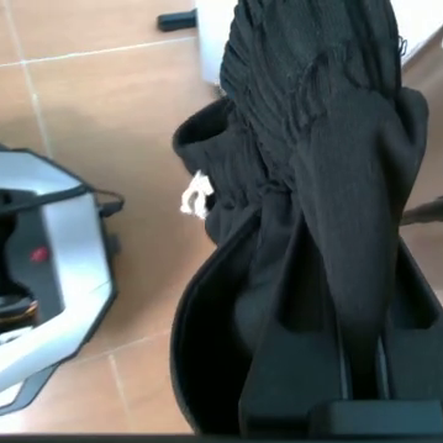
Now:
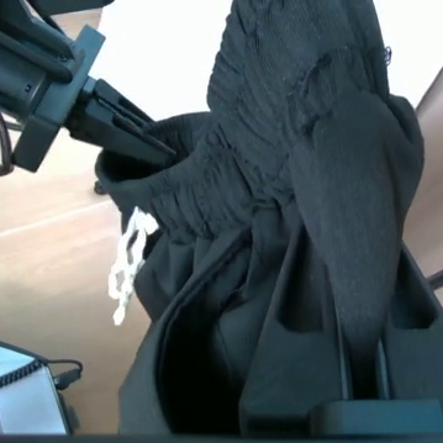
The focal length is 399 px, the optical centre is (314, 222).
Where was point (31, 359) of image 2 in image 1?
[78, 184]
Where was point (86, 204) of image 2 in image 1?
[148, 40]
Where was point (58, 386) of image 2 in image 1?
[102, 214]
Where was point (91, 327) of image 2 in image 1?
[141, 167]
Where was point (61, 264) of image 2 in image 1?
[118, 99]
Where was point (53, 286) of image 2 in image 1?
[110, 119]
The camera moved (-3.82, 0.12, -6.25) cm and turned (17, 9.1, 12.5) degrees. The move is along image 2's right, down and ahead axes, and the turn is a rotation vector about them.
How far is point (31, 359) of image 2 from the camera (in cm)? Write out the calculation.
In image 1: (78, 184)
Lens distortion: too large to triangulate
Depth by eye ≈ 76.3 cm
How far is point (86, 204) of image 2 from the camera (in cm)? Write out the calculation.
In image 1: (148, 40)
Lens distortion: small
With the camera's turn undone = (148, 40) rotated by (-17, -9.1, -12.5) degrees = (60, 205)
Parallax in x = 60 − 86 = -26 px
Pixels from centre = 60 − 314 = -254 px
Depth = (focal length × move right − pixels from centre × move ahead) / parallax = (399 × (-3.82) − (-254) × (-6.25)) / (-26) = (-1524.18 − 1587.5) / (-26) = -3111.68 / (-26) = 119.7 cm
